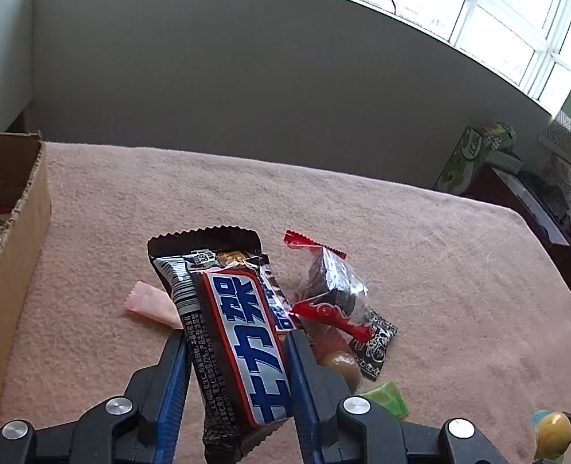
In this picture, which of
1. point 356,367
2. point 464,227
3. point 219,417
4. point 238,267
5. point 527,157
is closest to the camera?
point 219,417

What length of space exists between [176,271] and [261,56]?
0.669 m

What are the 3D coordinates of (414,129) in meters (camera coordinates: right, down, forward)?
(0.351, -0.272, 0.874)

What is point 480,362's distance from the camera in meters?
0.241

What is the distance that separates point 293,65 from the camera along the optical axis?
0.691m

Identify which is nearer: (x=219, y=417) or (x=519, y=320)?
(x=219, y=417)

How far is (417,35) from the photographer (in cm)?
69.2

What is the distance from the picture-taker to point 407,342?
234 mm

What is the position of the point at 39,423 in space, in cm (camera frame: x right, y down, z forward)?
(-11.1, 8.9, 11.6)

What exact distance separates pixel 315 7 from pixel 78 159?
1.901ft

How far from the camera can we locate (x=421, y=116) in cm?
84.9

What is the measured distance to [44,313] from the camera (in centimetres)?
15.9

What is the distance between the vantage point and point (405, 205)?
380 millimetres

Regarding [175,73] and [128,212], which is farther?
[175,73]

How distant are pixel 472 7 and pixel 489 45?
27.0 cm

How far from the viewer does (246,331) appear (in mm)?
96

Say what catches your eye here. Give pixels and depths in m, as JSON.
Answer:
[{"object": "brown chocolate bar", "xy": [238, 343], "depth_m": 0.094}, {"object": "open cardboard box", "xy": [14, 268], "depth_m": 0.133}, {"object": "pink tablecloth", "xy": [444, 268], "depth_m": 0.317}]

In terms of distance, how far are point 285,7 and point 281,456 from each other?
71.6 cm
